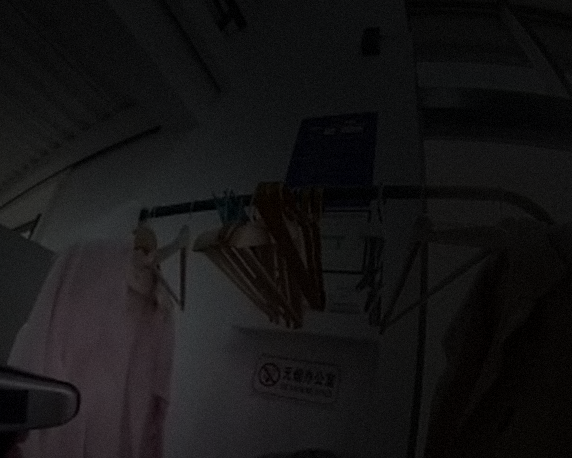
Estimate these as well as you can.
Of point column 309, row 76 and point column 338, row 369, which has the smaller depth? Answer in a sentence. Point column 338, row 369 is the nearer one.
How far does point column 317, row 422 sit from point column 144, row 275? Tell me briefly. Just about 55.6 centimeters.
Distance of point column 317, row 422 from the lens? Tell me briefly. Depth: 59.3 centimeters.
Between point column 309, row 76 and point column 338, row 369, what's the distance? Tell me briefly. 136.5 centimeters
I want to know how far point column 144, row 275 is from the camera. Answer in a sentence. It's roughly 63.4 centimeters from the lens.
